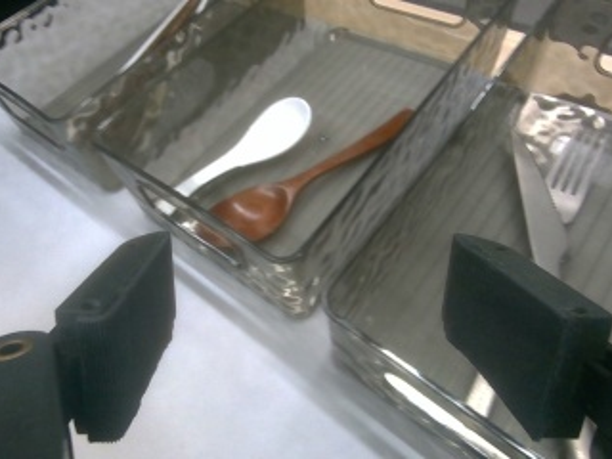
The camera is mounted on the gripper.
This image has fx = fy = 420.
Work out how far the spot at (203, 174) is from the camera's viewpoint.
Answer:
11.4 inches
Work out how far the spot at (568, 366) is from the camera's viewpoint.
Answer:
2.8 inches
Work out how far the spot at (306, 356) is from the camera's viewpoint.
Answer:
9.3 inches
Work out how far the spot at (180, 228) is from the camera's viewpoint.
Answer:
10.1 inches
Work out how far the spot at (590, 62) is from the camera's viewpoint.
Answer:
11.5 inches
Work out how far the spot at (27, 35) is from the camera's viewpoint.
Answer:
13.4 inches
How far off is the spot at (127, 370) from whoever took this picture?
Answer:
2.6 inches
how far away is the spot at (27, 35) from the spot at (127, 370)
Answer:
15.6 inches
